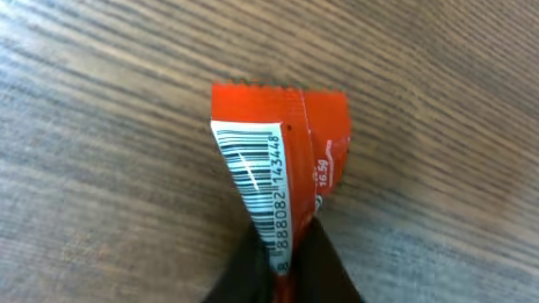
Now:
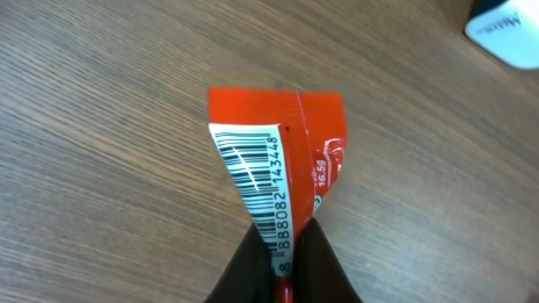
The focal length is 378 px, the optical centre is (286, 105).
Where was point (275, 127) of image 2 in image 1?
moved
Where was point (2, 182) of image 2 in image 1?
out of view
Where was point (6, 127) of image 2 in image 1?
out of view
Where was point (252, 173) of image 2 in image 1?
moved
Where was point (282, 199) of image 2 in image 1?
moved
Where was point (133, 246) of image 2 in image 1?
[21, 272]
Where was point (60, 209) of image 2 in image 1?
out of view
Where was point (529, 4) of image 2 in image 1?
out of view
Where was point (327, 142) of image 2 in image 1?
moved
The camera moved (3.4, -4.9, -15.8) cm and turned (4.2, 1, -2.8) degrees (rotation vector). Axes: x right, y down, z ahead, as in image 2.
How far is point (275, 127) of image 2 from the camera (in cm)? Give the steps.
Match in image 1: it moved, so can't triangulate
Depth by eye ≈ 8.9 cm
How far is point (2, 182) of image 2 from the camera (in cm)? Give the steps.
Match in image 1: out of view, so can't triangulate
Depth by eye ≈ 21.6 cm
